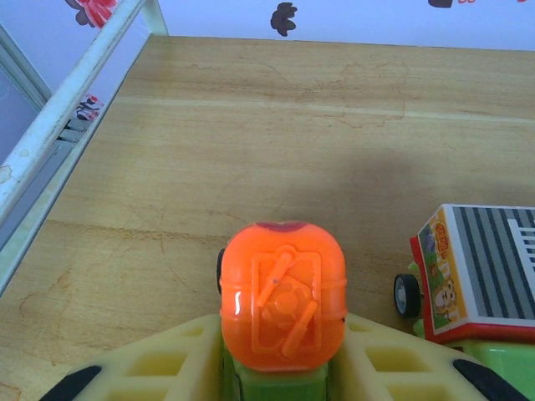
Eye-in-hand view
In the eye-in-hand camera, the up/down gap between the gripper's aim and the orange-topped car at pixel [282, 307] is 2.8 centimetres up.
